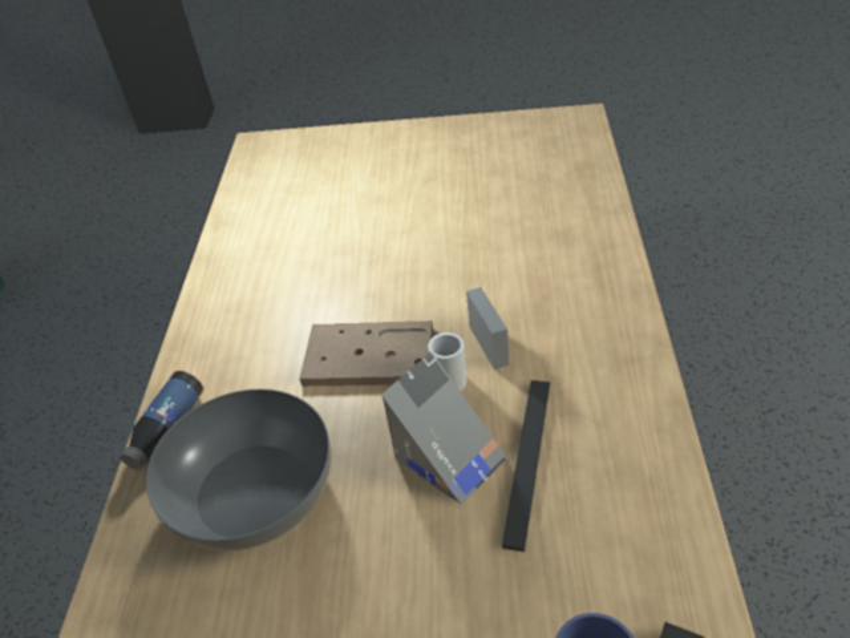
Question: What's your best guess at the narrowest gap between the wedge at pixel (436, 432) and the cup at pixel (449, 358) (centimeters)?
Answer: 3.6

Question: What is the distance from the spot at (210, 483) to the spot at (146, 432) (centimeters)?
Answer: 10.4

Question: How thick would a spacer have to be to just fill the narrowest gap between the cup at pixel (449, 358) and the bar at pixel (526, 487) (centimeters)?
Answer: 8.4

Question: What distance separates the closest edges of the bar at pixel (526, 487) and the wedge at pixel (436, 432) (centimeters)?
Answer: 1.3

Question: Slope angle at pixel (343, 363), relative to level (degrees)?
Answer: 0

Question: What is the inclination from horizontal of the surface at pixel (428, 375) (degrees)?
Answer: 48

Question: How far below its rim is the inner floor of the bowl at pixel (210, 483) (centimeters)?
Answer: 6.4

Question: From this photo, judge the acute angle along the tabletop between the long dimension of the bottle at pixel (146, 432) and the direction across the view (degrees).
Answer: 71

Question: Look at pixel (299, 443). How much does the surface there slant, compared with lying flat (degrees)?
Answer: 39

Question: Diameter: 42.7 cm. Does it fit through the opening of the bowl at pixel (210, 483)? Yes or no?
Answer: no

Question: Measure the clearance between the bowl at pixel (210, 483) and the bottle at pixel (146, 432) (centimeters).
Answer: 3.6

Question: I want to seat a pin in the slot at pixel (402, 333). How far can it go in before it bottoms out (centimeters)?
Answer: 0.3

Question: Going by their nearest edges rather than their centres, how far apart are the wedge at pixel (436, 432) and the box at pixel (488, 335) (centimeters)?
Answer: 10.2

